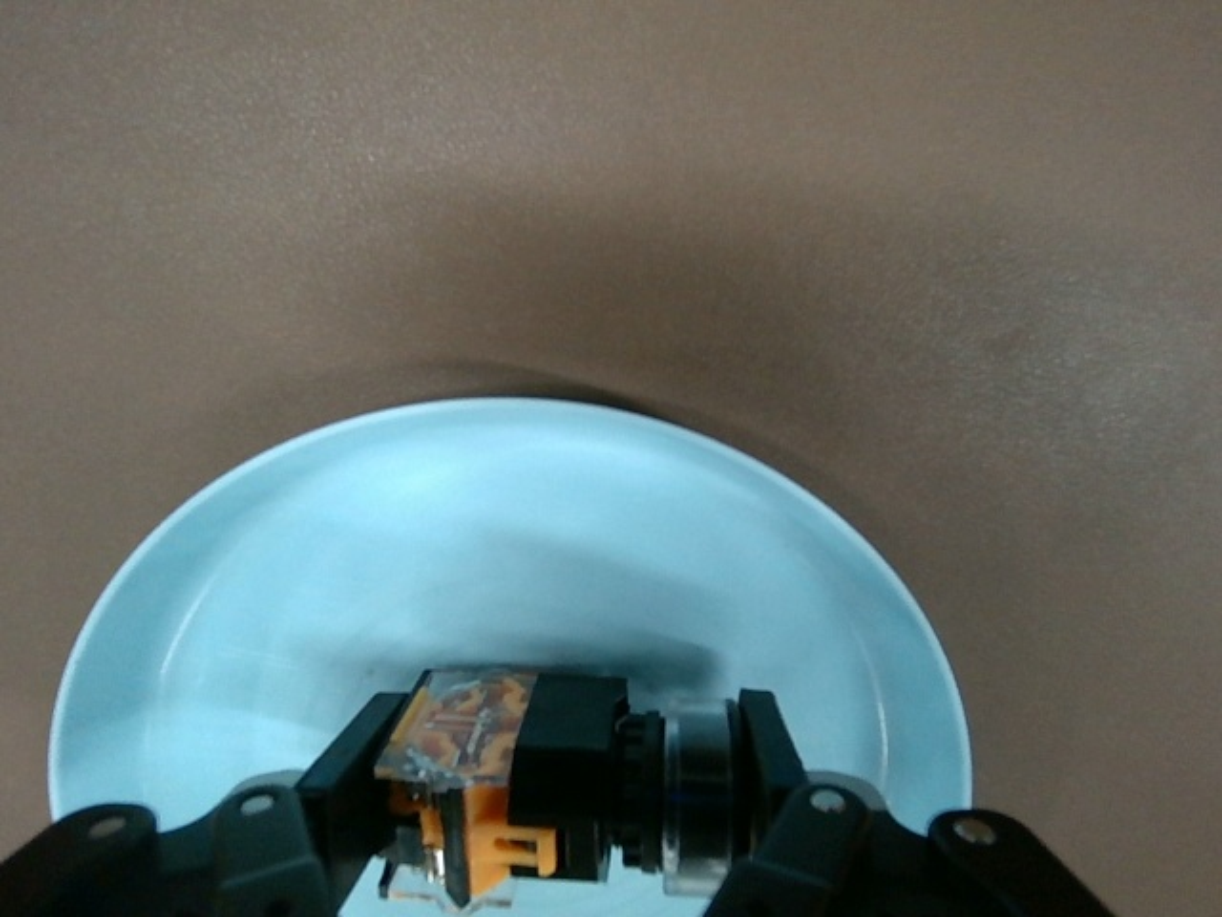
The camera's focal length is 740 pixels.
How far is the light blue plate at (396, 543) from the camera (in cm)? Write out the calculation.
Actual span ≈ 15.5 cm
Opposite edges: (92, 612), (921, 614)
Apparent span = √((921 - 92)² + (614 - 612)²) = 829 px
Depth = focal length · actual span / apparent span = 740 · 15.5 / 829 = 13.8 cm
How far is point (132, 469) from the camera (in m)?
0.149
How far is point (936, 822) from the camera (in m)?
0.106
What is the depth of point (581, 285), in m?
0.141
